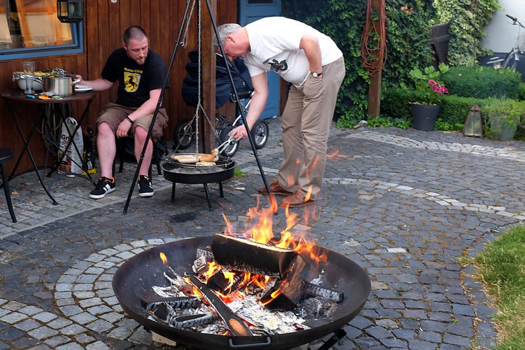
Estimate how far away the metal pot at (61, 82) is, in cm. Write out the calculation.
Edges: (42, 79), (75, 79)
Actual span ≈ 31.9 cm
Span in the image = 75 − 42 = 33 px
Focal length ≈ 630 px
Distance from the camera = focal length × actual span / span in the image = 630 × 31.9 / 33 = 609.0 cm
